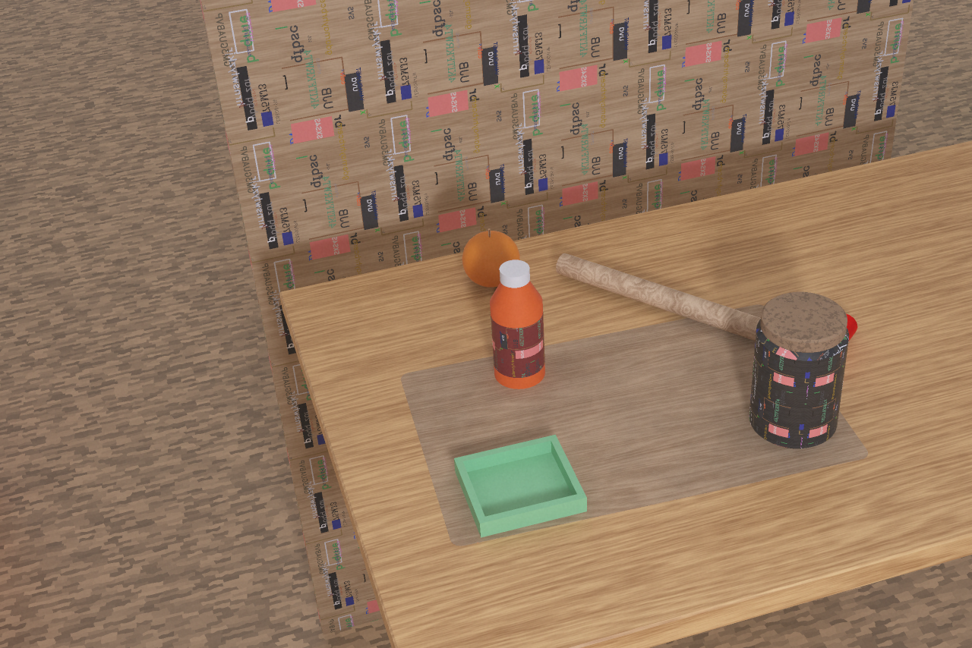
What's the camera depth reading for the bottle near column 517, row 328? Answer: ~136 cm.
Which lies at a shorter distance from the camera: the spot at pixel column 509, row 228 or the jar near column 798, row 369? Answer: The jar near column 798, row 369.
Please tell me the depth of the tray near column 519, row 486 as seen from the camera. Answer: ~129 cm.
In three-dimensional space, how far apart are the tray near column 519, row 486 and the bottle near column 517, row 328? Answer: ~17 cm.
Given the spot at pixel column 686, row 307 and the spot at pixel column 892, row 48, return the one closer to the camera. Answer: The spot at pixel column 686, row 307.
Depth-wise, how much farther is the spot at pixel column 762, row 290 than the spot at pixel column 818, row 379? Answer: ~27 cm.
Depth of the spot at pixel column 808, row 363 from the viewer? Answer: ~124 cm.
Q: distance between the jar near column 798, row 369 and the spot at pixel column 509, row 228? Answer: ~75 cm.
